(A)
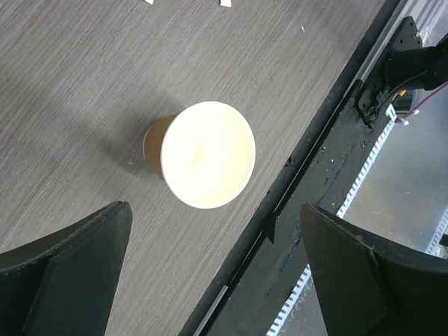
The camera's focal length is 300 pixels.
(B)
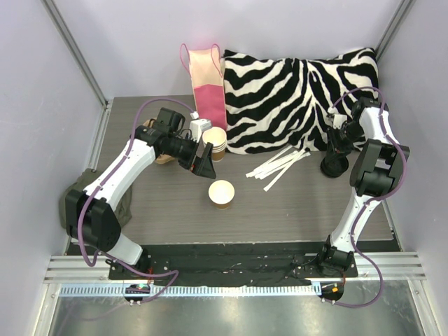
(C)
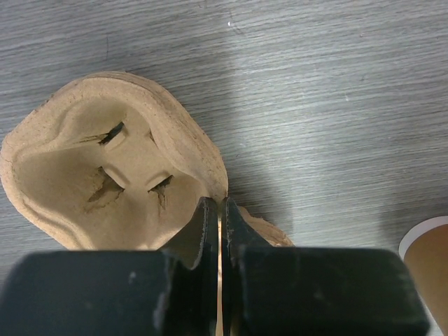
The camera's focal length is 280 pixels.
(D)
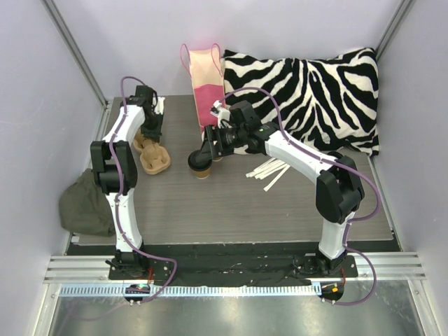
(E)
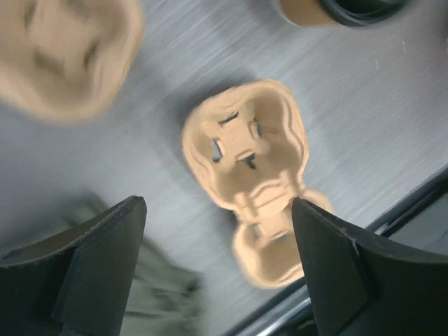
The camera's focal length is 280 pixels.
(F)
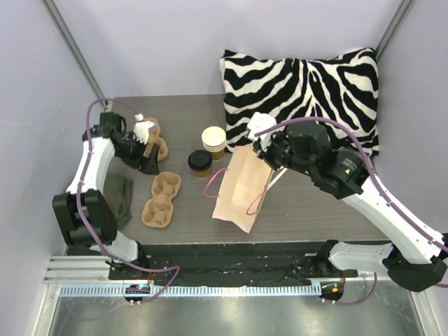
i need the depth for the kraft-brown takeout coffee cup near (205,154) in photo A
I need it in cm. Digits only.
32.3

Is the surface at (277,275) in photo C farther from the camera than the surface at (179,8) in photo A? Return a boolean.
False

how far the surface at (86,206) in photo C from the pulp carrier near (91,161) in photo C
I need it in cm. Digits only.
2.7

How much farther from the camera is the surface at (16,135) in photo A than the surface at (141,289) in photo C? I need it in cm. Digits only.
21.4

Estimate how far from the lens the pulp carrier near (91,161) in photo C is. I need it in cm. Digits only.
16.6

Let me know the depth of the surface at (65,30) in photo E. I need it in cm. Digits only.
20.2

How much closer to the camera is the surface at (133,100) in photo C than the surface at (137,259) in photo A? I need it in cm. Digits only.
19.0

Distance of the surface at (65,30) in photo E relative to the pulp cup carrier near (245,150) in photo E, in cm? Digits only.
18.1

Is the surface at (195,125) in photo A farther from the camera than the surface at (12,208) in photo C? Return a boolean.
True

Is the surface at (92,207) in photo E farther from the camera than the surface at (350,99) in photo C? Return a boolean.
True

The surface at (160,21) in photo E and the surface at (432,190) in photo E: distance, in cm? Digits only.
39.2

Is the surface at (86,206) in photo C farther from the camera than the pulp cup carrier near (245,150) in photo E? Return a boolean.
False

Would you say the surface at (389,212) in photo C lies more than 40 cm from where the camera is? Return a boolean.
False

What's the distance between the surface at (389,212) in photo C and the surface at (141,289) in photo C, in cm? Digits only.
24.4

